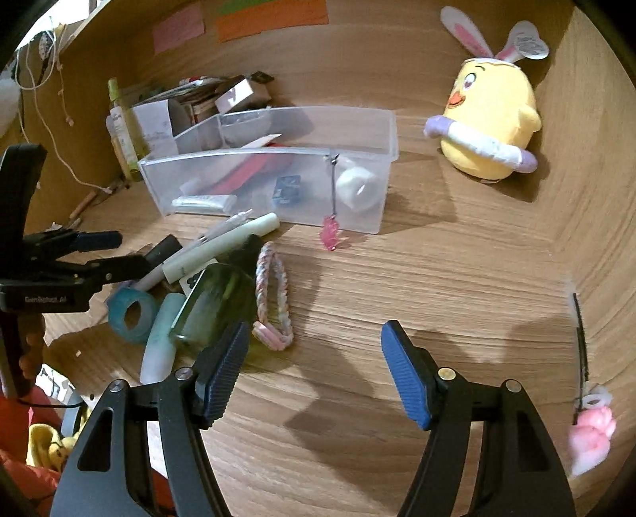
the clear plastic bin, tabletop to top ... 75 millimetres
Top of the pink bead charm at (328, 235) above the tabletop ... 20 millimetres
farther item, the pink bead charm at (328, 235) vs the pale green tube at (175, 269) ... the pink bead charm
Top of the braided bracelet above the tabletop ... 29 millimetres
